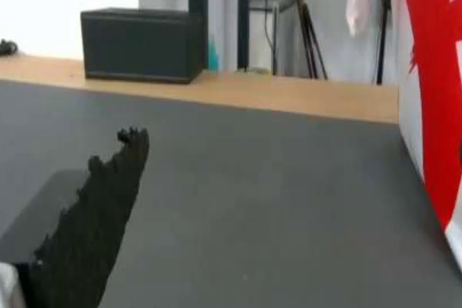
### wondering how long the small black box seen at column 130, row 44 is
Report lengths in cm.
It's 23cm long.

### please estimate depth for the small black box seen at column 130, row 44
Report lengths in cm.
It's 68cm away.

